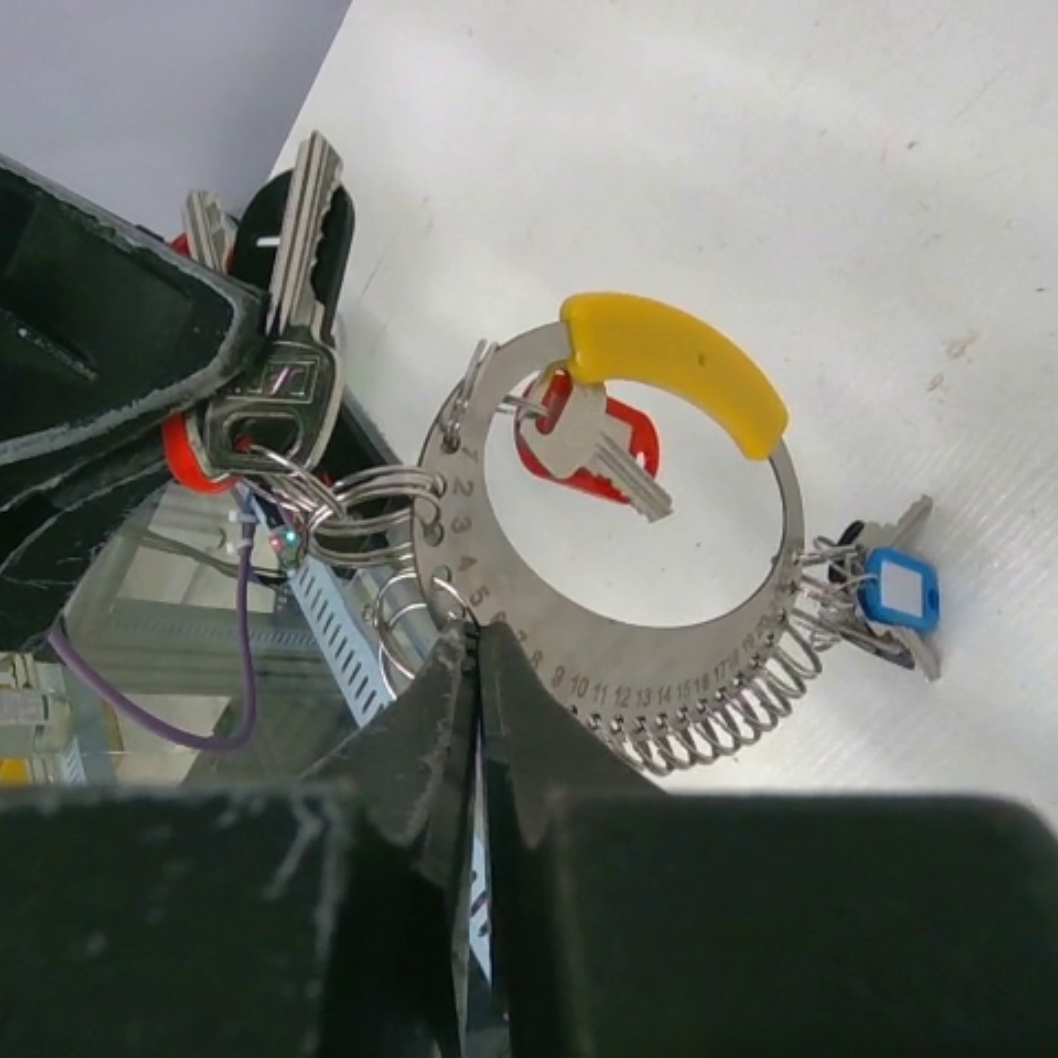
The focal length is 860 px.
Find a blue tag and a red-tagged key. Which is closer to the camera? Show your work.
Blue tag: pixel (898, 594), depth ≈ 27.0 cm
Red-tagged key: pixel (633, 428), depth ≈ 18.2 cm
Depths: 18.2 < 27.0
Closer: red-tagged key
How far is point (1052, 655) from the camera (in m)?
0.255
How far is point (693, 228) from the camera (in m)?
0.377
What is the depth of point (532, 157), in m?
0.461
